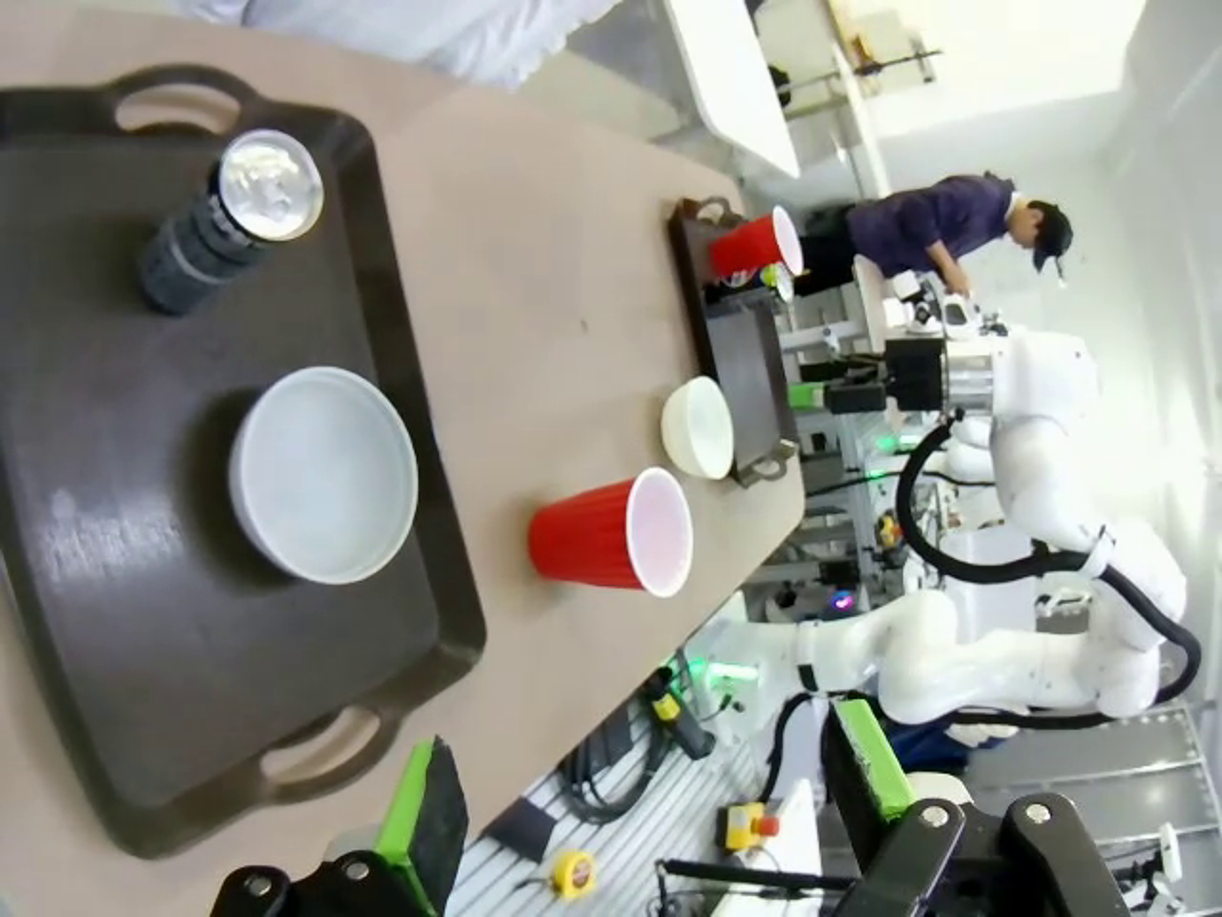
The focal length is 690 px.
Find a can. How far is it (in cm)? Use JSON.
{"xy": [260, 199], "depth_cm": 24.3}
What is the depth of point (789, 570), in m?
2.844
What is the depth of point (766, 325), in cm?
109.1
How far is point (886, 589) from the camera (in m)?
2.601
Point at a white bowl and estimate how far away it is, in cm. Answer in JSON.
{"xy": [325, 478], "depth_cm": 37.0}
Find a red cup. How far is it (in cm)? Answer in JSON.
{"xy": [621, 535], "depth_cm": 48.8}
